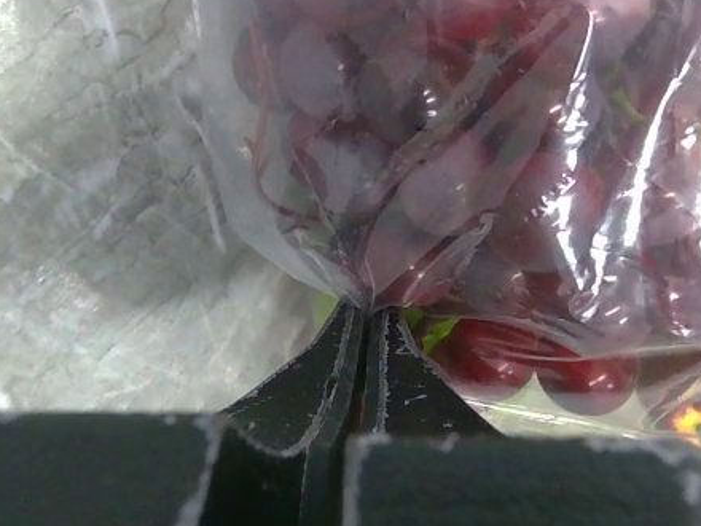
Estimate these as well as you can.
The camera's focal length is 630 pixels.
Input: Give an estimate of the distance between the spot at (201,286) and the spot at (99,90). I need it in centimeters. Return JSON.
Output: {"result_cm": 5.6}
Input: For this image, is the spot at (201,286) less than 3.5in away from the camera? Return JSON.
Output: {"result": false}
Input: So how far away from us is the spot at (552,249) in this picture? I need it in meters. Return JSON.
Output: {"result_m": 0.107}
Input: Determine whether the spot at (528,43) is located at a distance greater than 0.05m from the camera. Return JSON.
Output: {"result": true}
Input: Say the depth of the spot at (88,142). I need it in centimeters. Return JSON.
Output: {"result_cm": 14.8}
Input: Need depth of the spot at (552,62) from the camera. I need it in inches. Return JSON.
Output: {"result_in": 3.9}
